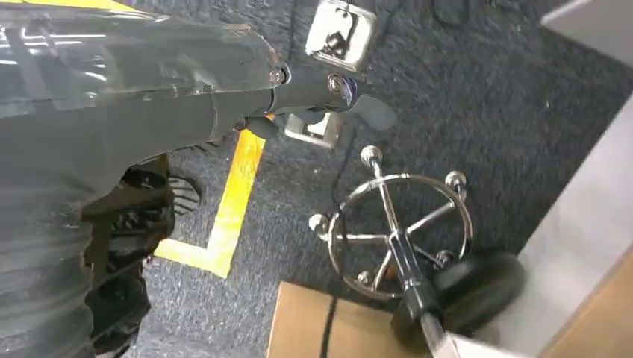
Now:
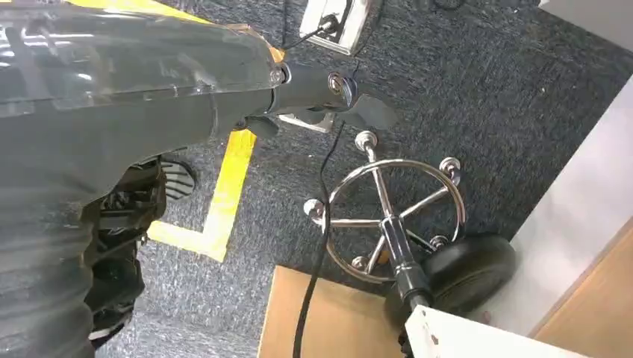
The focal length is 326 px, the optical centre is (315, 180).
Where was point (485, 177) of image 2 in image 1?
[491, 192]
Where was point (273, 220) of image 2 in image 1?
[278, 236]
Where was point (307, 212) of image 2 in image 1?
[312, 227]
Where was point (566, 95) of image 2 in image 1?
[570, 110]
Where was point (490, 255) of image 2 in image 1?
[498, 270]
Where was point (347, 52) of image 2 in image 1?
[353, 69]
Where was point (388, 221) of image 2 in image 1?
[394, 236]
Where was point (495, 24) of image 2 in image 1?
[498, 41]
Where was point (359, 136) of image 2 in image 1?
[364, 151]
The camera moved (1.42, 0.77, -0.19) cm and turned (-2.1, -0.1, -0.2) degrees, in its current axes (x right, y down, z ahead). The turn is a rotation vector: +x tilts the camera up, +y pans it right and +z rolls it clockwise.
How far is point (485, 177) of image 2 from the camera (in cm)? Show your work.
Match in image 1: (491, 192)
Lens distortion: small
Corrected for the turn = (491, 192) rotated by (2.1, 0.1, 0.2) degrees = (492, 181)
Parallax in x = 492 − 485 = 7 px, too small to triangulate
Estimated depth ≈ 77.9 cm
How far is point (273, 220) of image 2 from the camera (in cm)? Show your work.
Match in image 1: (278, 236)
Lens distortion: small
Corrected for the turn = (278, 236) rotated by (2.1, 0.1, 0.2) degrees = (279, 224)
Parallax in x = 279 − 273 = 6 px, too small to triangulate
Estimated depth ≈ 83.2 cm
